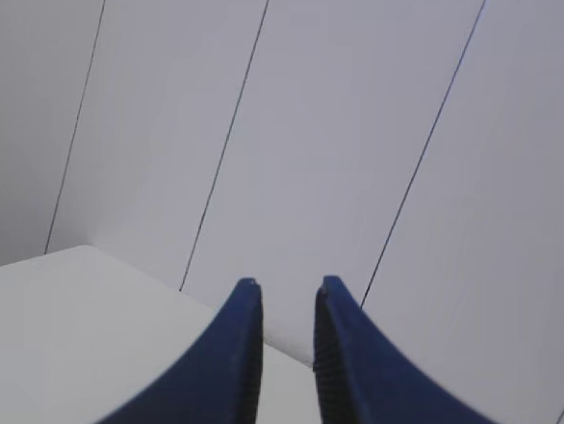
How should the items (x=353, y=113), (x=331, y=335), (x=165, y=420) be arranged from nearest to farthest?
(x=165, y=420) → (x=331, y=335) → (x=353, y=113)

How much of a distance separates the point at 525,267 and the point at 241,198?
0.55m

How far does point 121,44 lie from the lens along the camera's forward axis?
1060 millimetres

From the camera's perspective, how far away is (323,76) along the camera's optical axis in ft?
2.86

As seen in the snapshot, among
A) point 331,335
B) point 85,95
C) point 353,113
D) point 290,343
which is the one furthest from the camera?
point 85,95

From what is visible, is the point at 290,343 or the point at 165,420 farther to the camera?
the point at 290,343

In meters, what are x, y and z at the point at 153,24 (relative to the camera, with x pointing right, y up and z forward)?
(-0.276, 0.402, 1.010)

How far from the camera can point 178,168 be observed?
1062mm

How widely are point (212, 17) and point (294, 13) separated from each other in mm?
180

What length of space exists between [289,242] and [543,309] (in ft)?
1.54

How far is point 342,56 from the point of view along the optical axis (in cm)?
85.0

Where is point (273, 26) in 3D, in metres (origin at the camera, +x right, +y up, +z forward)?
(-0.016, 0.355, 0.893)

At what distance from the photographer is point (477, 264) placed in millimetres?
830

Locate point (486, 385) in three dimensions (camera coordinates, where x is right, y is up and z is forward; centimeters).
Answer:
(36.9, -31.3, 86.8)

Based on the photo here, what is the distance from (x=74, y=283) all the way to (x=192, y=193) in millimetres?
314

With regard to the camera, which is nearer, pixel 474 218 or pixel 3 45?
pixel 474 218

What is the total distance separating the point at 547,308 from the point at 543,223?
0.15 meters

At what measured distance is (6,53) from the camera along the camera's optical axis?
1.25 metres

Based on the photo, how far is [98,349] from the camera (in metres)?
0.86

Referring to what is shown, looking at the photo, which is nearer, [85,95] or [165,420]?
[165,420]

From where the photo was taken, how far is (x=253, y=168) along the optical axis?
97.6cm

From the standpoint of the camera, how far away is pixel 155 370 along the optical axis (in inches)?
33.55

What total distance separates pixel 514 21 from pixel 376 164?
315 millimetres
